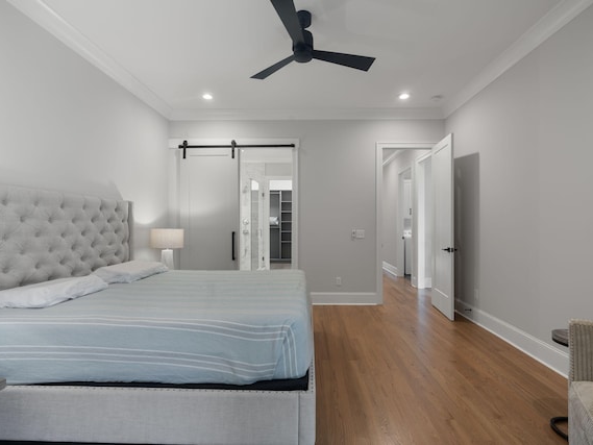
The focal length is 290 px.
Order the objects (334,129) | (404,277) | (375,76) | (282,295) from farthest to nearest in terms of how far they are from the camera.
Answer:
(404,277)
(334,129)
(375,76)
(282,295)

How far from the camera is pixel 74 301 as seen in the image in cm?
174

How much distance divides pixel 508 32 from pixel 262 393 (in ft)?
10.4

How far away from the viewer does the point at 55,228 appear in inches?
85.8

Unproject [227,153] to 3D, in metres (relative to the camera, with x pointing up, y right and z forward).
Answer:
(0.96, -0.95, 4.04)

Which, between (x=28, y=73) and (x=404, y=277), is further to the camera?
(x=404, y=277)

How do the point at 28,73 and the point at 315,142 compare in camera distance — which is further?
the point at 315,142

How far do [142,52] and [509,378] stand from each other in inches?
159

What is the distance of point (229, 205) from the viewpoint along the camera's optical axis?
13.3 ft

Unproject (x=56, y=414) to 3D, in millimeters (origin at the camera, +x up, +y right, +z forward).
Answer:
(-904, -1127, 1403)

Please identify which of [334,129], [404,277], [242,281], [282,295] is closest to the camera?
[282,295]

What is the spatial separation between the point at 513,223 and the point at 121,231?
3.74 meters

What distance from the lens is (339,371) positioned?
218 cm

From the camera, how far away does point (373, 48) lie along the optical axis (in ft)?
8.42

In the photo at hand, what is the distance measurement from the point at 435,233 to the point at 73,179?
3.99 metres

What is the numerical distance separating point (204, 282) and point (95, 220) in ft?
3.81

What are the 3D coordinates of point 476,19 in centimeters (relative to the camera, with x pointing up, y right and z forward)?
(155, 138, 215)

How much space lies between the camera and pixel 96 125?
8.83ft

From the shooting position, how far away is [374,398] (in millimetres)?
1845

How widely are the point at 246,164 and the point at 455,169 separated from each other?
13.9 feet

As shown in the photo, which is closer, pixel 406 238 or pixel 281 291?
pixel 281 291

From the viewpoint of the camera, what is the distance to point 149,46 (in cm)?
258

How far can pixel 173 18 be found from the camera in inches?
87.0
